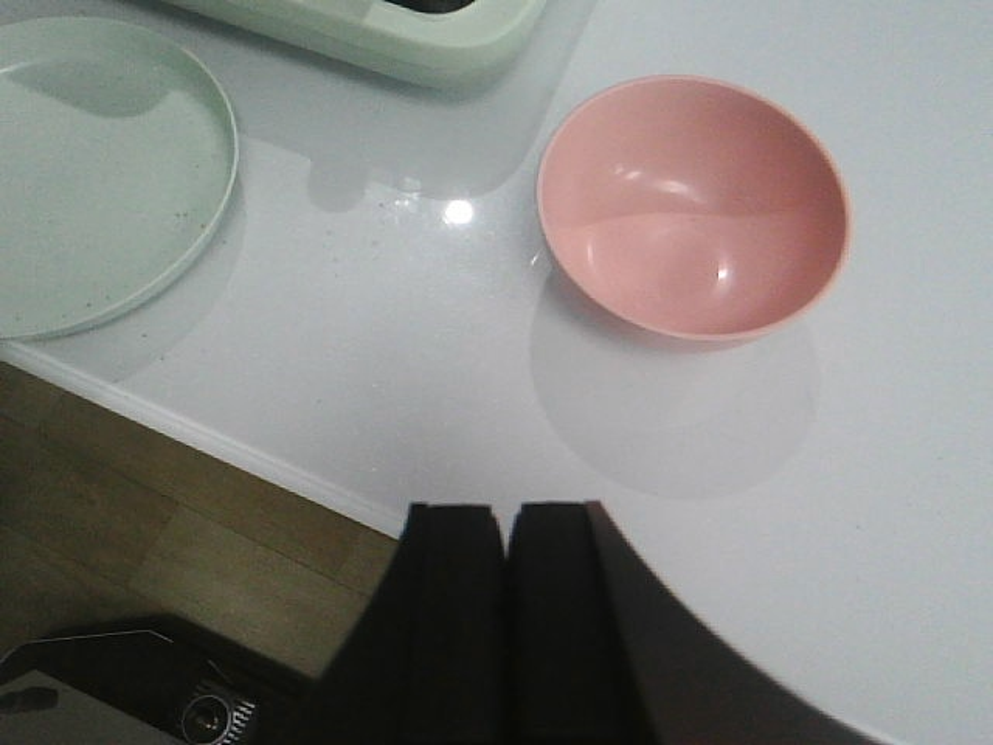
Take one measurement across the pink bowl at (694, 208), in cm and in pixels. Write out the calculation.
True span: about 13.3 cm
Opposite edges: (552, 138), (832, 278)
Apparent span = sqrt((832 - 552)^2 + (278 - 138)^2) = 313 px
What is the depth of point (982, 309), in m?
0.379
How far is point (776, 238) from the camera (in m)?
0.367
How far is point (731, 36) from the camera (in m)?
0.445
